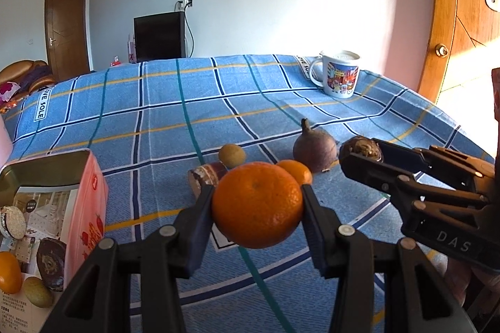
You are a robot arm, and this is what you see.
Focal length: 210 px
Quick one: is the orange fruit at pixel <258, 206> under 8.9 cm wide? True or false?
True
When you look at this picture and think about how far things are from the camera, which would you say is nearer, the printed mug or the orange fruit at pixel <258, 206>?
The orange fruit
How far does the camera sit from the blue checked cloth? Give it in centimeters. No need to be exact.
31 cm
